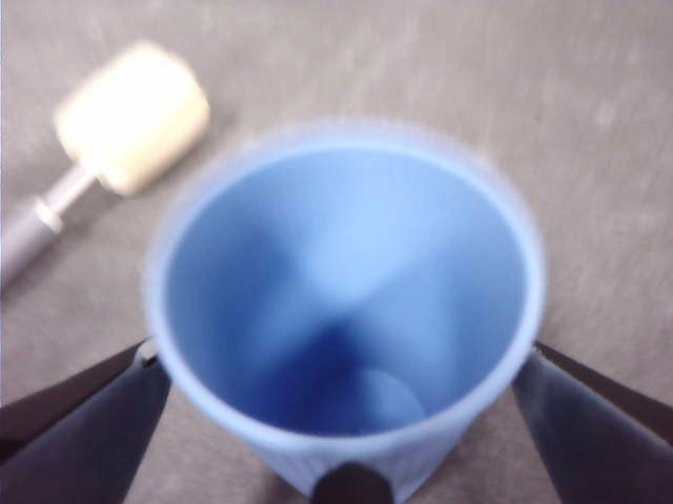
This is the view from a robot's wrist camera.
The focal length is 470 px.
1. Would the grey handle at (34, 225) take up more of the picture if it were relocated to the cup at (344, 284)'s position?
Yes.
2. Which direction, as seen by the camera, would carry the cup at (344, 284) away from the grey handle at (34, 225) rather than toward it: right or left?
Right.
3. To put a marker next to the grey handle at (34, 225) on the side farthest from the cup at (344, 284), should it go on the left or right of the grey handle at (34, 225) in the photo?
Left.
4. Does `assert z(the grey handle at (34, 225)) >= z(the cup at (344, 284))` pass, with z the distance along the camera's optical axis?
Yes.
